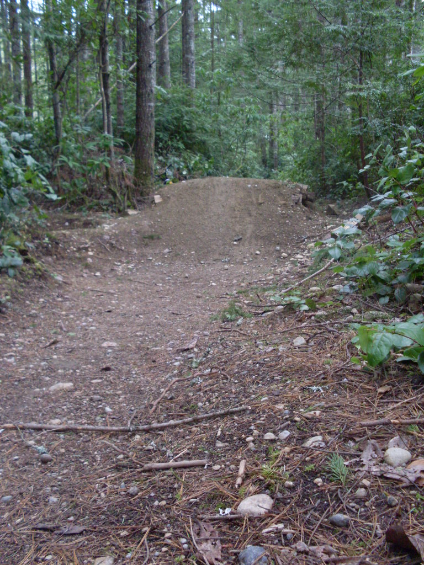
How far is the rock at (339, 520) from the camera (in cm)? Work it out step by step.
Opposite edges: (329, 517), (350, 522)
Physical size ≈ 3.4 cm
Apparent size = √((350 - 329)² + (522 - 517)²) = 22 px
Focal length ≈ 620 px
Distance from the camera = focal length · physical size / apparent size = 620 · 3.4 / 22 = 95.8 cm
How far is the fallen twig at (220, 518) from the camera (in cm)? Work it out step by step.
Opposite edges: (197, 518), (245, 517)
Physical size ≈ 8.0 cm
Apparent size = √((245 - 197)² + (518 - 517)²) = 48 px
Distance from the camera = focal length · physical size / apparent size = 620 · 8.0 / 48 = 103.3 cm
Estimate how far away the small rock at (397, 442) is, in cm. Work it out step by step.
Opposite edges: (388, 443), (408, 445)
Physical size ≈ 4.2 cm
Apparent size = √((408 - 388)² + (445 - 443)²) = 20 px
Distance from the camera = focal length · physical size / apparent size = 620 · 4.2 / 20 = 130.2 cm
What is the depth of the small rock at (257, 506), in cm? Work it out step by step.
Opposite edges: (238, 505), (273, 504)
Physical size ≈ 6.0 cm
Apparent size = √((273 - 238)² + (505 - 504)²) = 35 px
Distance from the camera = focal length · physical size / apparent size = 620 · 6.0 / 35 = 106.3 cm
